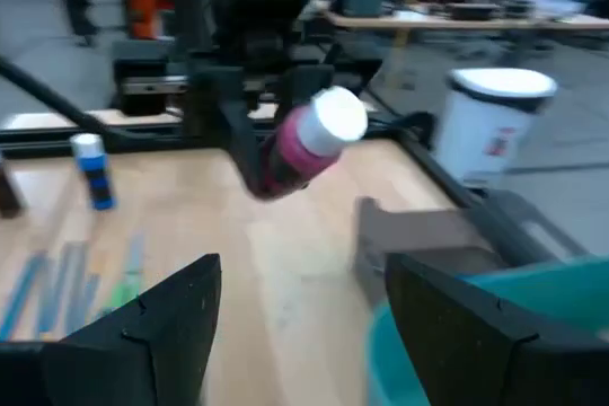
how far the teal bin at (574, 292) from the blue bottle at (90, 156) about 0.503 m
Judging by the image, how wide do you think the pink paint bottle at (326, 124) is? about 0.031 m
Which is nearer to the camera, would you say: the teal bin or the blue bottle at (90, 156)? the teal bin
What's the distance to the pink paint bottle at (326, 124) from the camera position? about 0.157 m
